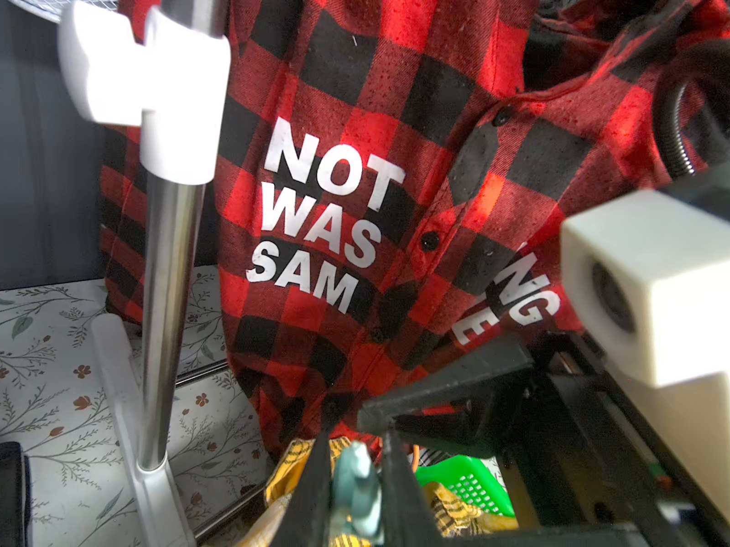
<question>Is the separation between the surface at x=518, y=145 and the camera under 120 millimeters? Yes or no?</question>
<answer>no</answer>
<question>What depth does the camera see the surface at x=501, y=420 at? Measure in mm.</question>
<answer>About 144 millimeters.</answer>
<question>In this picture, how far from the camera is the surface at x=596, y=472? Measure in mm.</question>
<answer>Around 95 millimeters.</answer>
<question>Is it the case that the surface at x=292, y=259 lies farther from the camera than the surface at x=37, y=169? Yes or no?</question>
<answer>no</answer>
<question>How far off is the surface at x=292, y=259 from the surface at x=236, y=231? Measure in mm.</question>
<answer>Around 50 millimeters, point to point.</answer>
